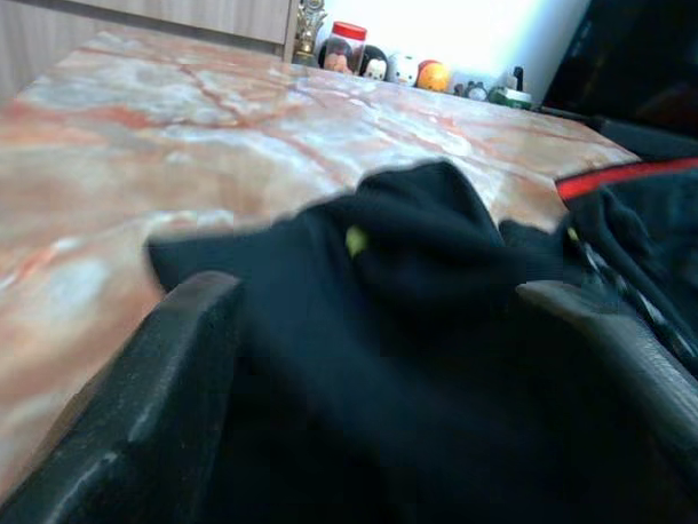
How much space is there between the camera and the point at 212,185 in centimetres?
30.9

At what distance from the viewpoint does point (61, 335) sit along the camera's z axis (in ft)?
0.589

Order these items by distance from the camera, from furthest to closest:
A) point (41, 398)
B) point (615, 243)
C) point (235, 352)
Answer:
1. point (615, 243)
2. point (41, 398)
3. point (235, 352)

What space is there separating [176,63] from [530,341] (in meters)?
0.597

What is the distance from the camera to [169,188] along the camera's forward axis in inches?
11.59

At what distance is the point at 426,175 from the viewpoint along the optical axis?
236 millimetres

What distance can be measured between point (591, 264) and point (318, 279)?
0.166 m

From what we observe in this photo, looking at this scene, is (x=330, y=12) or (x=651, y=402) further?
(x=330, y=12)

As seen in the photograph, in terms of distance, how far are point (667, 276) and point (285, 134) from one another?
1.031ft

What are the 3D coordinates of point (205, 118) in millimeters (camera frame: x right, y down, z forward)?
(-130, -129, 422)

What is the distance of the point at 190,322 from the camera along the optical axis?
0.073 m

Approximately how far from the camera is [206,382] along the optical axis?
0.247 feet

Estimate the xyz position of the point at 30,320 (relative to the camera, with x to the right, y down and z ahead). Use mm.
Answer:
(-126, 23, 183)

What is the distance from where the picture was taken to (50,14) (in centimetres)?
82.9

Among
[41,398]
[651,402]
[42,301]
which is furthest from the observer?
[42,301]

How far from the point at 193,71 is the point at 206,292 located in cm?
54.4

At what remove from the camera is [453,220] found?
0.660 ft

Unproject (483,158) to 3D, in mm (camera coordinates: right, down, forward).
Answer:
(147, -113, 512)

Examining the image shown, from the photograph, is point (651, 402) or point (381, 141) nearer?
point (651, 402)

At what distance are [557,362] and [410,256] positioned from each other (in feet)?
0.342

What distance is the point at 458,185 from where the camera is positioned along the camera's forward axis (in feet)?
0.757

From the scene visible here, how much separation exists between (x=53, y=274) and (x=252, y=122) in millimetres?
268

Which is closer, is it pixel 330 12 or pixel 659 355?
pixel 659 355
